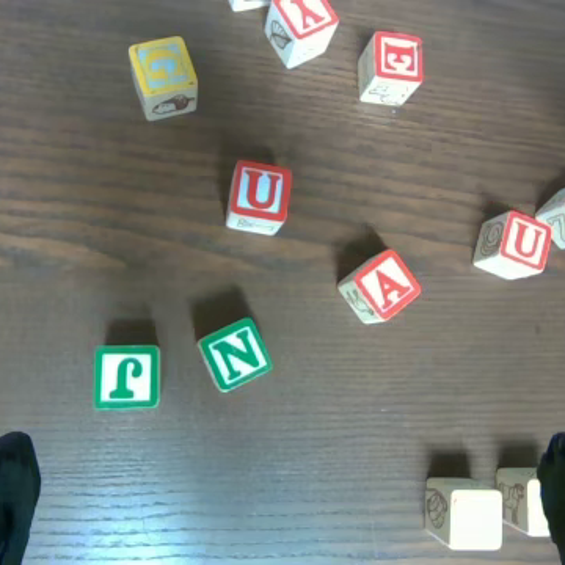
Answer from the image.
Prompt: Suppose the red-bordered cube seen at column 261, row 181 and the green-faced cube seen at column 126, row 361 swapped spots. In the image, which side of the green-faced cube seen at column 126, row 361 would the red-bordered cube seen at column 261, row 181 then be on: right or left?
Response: Left

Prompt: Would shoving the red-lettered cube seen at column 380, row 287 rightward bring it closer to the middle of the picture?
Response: No

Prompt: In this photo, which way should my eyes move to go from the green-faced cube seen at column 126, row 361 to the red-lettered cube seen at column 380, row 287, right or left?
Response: Right

